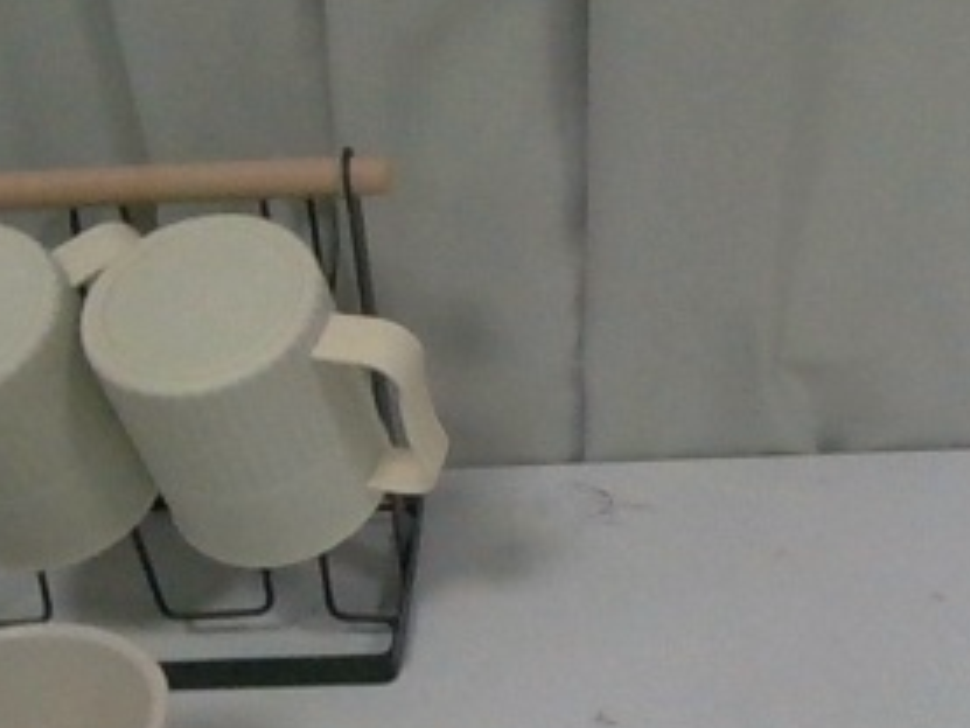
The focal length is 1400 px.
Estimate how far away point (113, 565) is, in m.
0.554
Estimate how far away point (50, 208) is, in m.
0.477
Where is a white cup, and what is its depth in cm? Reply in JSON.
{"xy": [225, 351], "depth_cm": 41.5}
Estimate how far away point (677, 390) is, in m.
0.613
